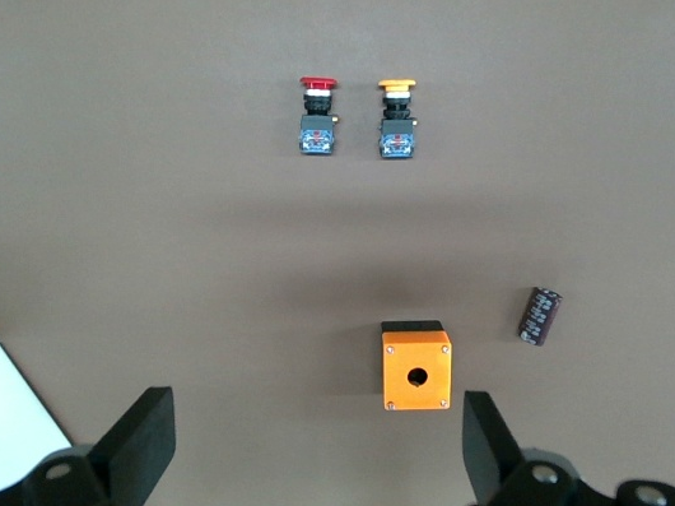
Determine the left-right offset of the red-capped button seen at (311, 82) from the fingertips.
Left by 31 mm
Is the orange box seen at (417, 348) positioned less than 200 mm from the arm's fingertips? (Y/N)
N
What forward advance puts the fingertips level with the red-capped button seen at (311, 82)?
Approximately 361 mm
